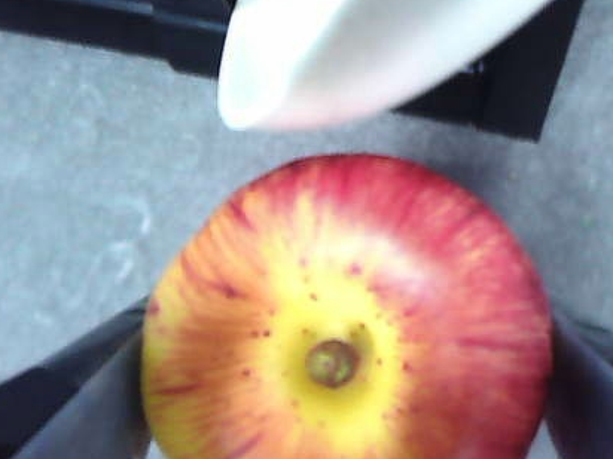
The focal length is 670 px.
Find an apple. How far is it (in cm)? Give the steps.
Pixel: (348, 327)
Endpoints: (143, 346), (549, 343)
Apparent size = √((549 − 143)² + (346 − 343)²) = 406 px
Real size ≈ 6.2 cm
Depth = focal length × real size / apparent size = 670 × 6.2 / 406 = 10.2 cm
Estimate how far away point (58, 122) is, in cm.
19.2
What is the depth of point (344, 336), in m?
0.102
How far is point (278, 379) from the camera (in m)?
0.100
